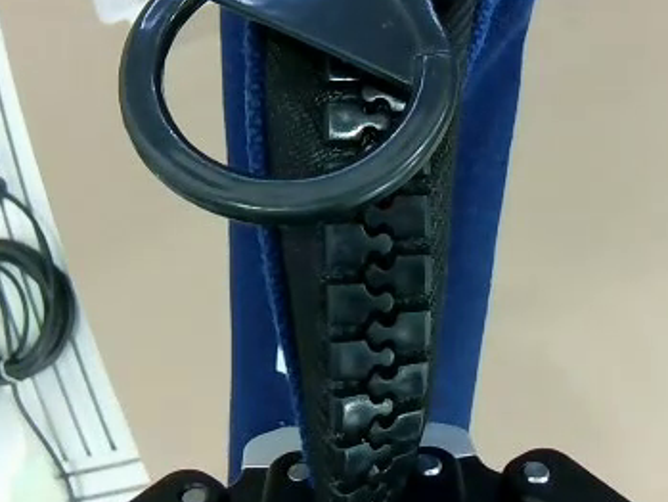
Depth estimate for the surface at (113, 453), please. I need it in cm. From the viewpoint of this photo, the surface at (113, 453) is 67.4 centimeters away.
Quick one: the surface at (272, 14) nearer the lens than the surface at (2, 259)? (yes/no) Yes.
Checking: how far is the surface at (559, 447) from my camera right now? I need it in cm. The distance from the camera to the surface at (559, 447) is 51.0 centimeters.
